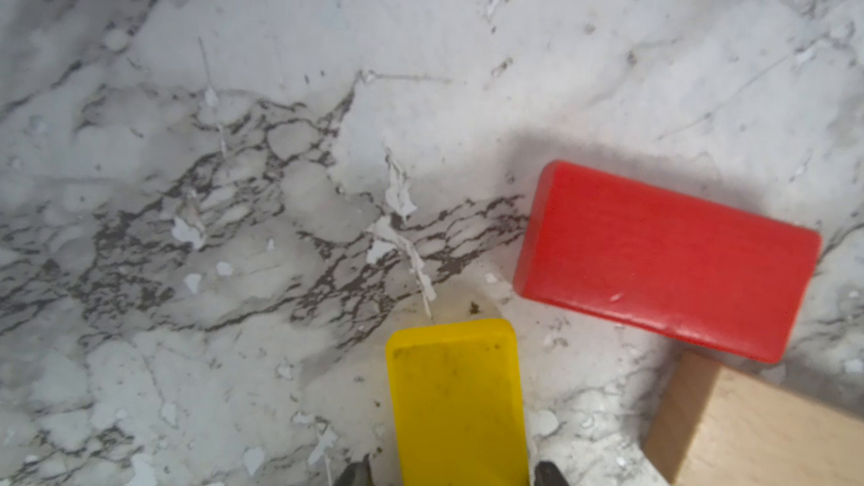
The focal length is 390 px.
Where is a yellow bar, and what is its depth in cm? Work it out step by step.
Position in the image: (456, 363)
Endpoints: (401, 469), (526, 456)
Apparent size = √((526 − 401)² + (469 − 456)²) = 126 px
True size ≈ 2.8 cm
Depth = focal length × true size / apparent size = 390 × 2.8 / 126 = 8.7 cm
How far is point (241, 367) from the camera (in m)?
0.104
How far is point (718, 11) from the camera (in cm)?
9.4
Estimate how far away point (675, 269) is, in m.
0.086
